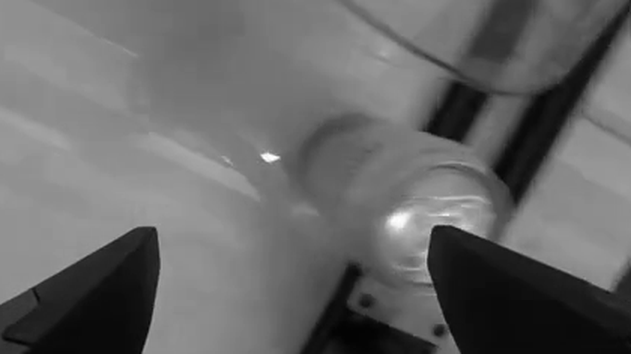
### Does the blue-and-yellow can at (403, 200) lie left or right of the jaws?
My answer: right.

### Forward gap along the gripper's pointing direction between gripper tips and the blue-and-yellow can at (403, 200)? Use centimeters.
8.0 cm forward.

